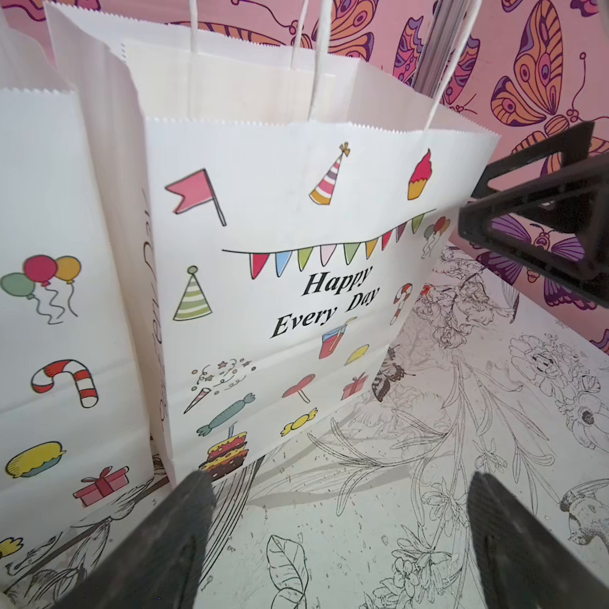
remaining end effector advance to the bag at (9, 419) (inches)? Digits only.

2.3

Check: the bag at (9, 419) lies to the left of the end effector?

Yes

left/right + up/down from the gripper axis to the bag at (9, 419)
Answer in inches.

left 6.3, down 1.3

